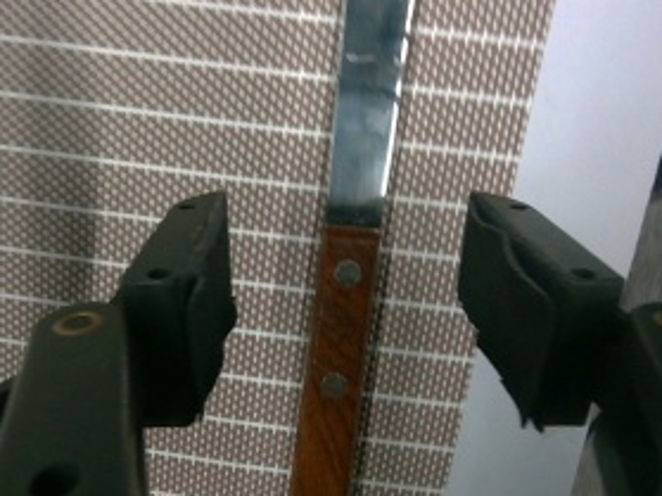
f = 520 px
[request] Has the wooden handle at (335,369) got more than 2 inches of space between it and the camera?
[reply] Yes.
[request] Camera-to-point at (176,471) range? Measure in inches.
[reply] It's about 5.4 inches away.
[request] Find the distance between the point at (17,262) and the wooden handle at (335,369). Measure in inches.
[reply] 3.3 inches
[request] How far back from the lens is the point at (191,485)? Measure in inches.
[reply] Roughly 5.4 inches.
